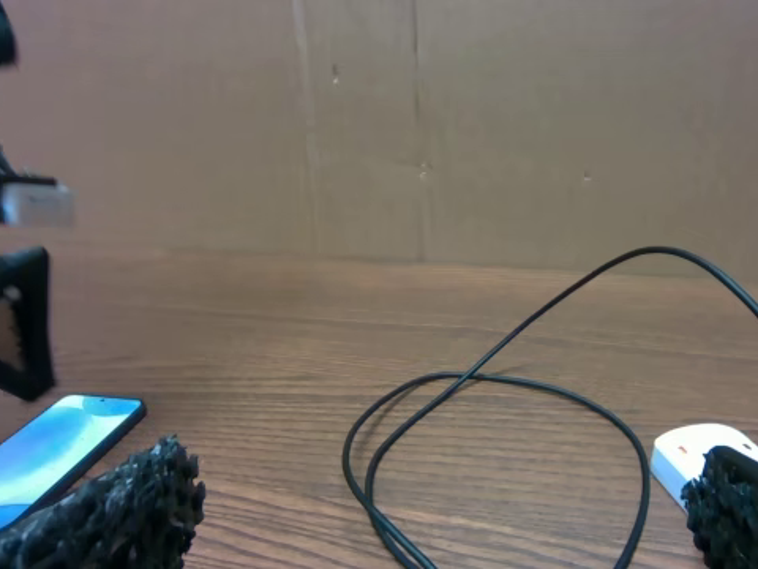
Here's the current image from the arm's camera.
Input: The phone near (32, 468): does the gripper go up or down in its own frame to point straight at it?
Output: down
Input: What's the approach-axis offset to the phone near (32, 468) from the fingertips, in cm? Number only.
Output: 18.3
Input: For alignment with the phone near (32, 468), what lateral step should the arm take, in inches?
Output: left 11.1
